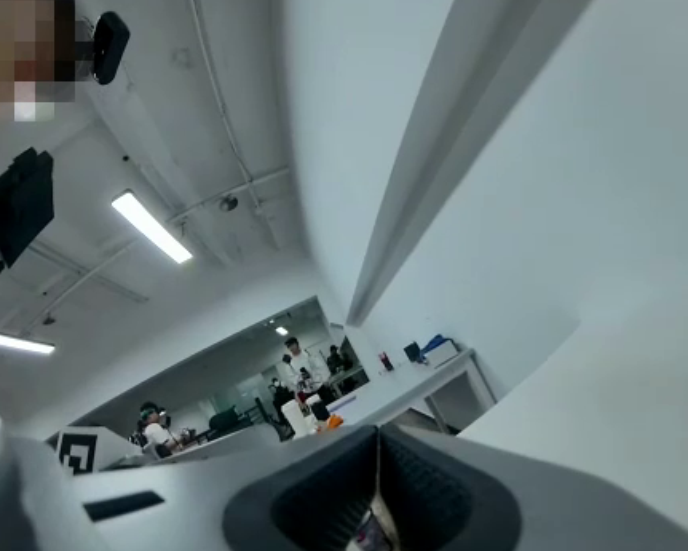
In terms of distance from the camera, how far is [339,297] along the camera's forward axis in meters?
3.249

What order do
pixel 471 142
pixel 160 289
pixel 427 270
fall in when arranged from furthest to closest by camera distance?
pixel 160 289 → pixel 427 270 → pixel 471 142

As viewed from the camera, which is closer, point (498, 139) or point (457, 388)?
point (498, 139)

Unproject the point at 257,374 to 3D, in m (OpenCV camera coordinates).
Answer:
(-1.706, 1.869, 4.325)

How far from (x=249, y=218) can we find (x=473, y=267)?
3.363 metres

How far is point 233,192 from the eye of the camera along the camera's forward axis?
2692mm

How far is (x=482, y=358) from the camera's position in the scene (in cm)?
95.9

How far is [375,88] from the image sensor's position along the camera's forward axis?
0.661 m

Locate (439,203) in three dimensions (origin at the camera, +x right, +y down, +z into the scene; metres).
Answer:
(0.359, -0.282, 0.867)

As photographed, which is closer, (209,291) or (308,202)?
(308,202)

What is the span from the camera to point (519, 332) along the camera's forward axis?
27.48 inches

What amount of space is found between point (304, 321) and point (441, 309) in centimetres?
386.9

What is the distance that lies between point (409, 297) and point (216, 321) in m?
3.453

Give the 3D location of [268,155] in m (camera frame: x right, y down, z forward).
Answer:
(-0.808, -1.279, 2.459)

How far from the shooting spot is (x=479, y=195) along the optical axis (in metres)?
0.670

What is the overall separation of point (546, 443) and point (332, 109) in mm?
1298

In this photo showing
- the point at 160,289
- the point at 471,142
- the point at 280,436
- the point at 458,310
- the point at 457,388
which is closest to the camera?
the point at 280,436

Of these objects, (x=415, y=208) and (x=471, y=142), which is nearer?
(x=471, y=142)

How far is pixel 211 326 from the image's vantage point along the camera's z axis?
3713 millimetres

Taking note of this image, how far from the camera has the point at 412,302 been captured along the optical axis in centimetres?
146.1

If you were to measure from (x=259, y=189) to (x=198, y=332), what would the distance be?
2.536 m

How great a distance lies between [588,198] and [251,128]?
2.520 m

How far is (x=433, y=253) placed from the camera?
1035 millimetres
